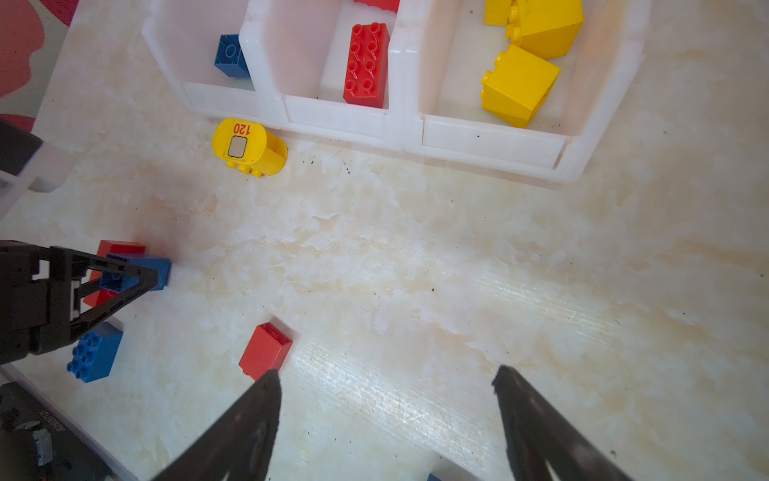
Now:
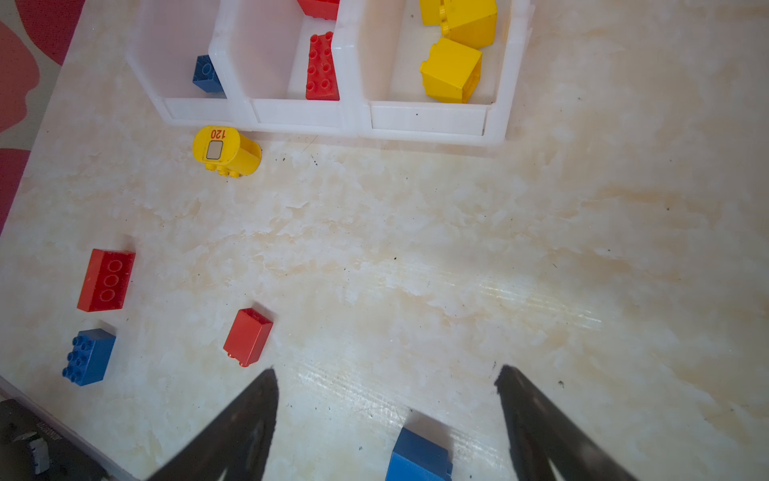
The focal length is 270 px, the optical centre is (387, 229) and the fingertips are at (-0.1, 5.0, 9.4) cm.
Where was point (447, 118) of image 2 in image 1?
[515, 145]
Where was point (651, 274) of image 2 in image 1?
[732, 348]
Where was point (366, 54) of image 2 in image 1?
[427, 61]
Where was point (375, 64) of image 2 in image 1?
[432, 70]
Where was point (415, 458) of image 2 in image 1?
out of view
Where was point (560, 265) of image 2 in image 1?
[624, 322]
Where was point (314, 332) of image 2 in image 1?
[337, 358]
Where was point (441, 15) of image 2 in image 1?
[512, 17]
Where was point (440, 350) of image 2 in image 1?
[477, 397]
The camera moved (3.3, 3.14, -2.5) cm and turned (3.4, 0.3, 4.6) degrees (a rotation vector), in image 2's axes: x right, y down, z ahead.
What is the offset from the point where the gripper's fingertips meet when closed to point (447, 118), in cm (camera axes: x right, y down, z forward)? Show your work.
Match in image 1: (515, 145)
Lens distortion: small
With the camera's turn undone = (515, 145) rotated by (-3.4, -0.3, -4.6) degrees = (505, 153)
Disparity in x = 505 − 447 = 58 px
Pixels from centre = 505 − 387 = 118 px
Depth = (focal length × move right − pixels from centre × move ahead) ÷ disparity = (270 × 3.3 − 118 × (-2.5)) ÷ 58 = (891 − (-295)) ÷ 58 = 1186 ÷ 58 = 20.4 cm
Right of the camera ≈ 4.6 cm
Down from the camera ≈ -7.9 cm
From the fingertips = (right, down, depth) − fingertips = (4.6, -7.9, 20.4) − (-0.1, 5.0, 9.4) = (4.7, -12.9, 11.0) cm
Is that point where the fingertips would close? no
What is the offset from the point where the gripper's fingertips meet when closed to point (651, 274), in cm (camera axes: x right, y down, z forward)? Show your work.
Match in image 1: (732, 348)
Lens distortion: small
With the camera's turn undone = (732, 348) rotated by (-3.4, -0.3, -4.6) degrees = (746, 338)
Disparity in x = 746 − 651 = 95 px
Pixels from centre = 746 − 387 = 359 px
Depth = (focal length × move right − pixels from centre × move ahead) ÷ disparity = (270 × 3.3 − 359 × (-2.5)) ÷ 95 = (891 − (-897.5)) ÷ 95 = 1788.5 ÷ 95 = 18.8 cm
Right of the camera ≈ 18.5 cm
Down from the camera ≈ 3.0 cm
From the fingertips = (right, down, depth) − fingertips = (18.5, 3.0, 18.8) − (-0.1, 5.0, 9.4) = (18.6, -2.0, 9.4) cm
Is that point where the fingertips would close? no
